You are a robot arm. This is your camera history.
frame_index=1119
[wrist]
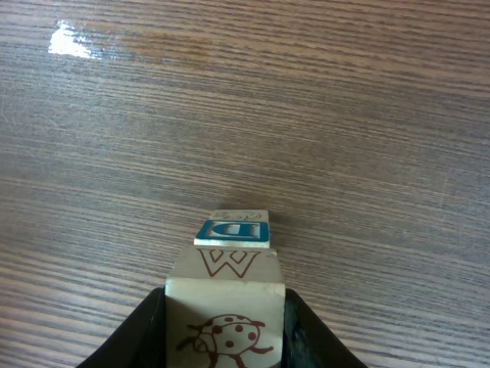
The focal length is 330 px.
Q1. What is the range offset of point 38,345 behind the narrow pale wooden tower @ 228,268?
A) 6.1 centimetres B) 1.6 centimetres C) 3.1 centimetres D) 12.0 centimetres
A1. D)

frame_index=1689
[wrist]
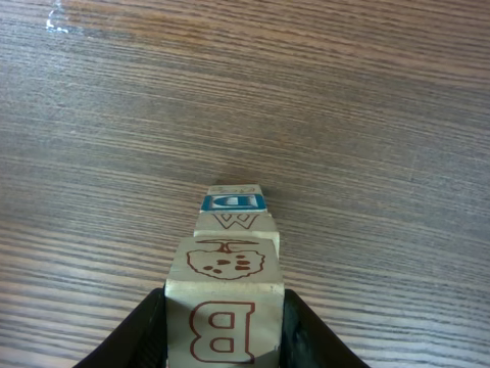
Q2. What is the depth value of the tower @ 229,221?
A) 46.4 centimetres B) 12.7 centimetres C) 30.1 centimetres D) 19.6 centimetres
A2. B)

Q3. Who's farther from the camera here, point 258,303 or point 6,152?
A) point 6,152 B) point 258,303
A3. A)

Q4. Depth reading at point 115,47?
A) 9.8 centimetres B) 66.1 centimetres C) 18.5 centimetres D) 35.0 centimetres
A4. C)

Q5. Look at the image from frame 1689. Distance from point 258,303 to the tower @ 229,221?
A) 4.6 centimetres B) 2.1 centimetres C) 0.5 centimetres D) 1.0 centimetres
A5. A)

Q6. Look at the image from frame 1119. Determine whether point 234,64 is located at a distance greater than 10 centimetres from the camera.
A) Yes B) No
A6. A)

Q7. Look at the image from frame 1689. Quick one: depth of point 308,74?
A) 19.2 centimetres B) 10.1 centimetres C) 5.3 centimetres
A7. A)

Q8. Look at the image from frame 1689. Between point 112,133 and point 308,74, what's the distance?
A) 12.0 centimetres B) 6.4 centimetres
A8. A)

